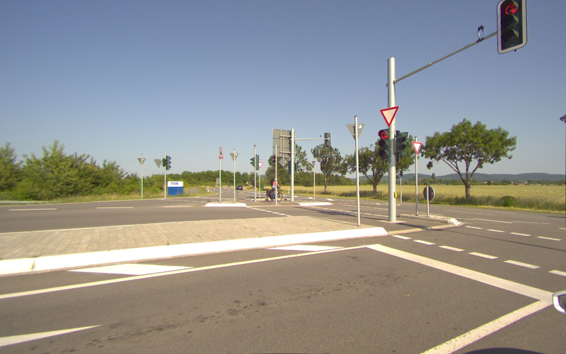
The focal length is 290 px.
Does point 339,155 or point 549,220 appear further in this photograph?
point 339,155

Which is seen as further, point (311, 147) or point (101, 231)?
point (311, 147)

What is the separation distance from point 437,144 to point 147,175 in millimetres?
46259

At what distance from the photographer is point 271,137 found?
977 inches

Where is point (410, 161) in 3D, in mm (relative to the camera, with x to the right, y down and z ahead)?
(18869, -2592, 43694)

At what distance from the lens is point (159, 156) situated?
80.9ft

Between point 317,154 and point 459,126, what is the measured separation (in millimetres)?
32117

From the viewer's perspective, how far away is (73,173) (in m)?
30.9

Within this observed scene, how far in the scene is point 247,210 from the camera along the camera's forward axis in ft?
45.2

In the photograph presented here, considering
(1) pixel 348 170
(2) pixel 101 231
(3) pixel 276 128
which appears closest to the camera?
(2) pixel 101 231

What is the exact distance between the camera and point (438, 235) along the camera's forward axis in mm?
7922

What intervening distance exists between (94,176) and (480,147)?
46444 millimetres

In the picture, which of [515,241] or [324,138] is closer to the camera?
[515,241]

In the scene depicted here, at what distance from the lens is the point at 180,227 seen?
24.8 ft

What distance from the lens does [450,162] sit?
1382 inches

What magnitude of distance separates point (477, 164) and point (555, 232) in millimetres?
31354

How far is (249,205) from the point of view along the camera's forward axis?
17019mm

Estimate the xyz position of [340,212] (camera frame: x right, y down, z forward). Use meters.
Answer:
(2.65, 1.52, 13.89)

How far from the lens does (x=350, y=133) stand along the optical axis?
893 cm

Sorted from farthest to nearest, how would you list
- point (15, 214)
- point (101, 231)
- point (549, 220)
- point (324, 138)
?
point (324, 138) → point (549, 220) → point (15, 214) → point (101, 231)

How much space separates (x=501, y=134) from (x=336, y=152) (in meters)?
28.4

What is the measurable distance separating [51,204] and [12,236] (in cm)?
867

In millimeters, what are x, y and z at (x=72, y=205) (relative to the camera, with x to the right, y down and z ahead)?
(-9628, 1142, 13118)
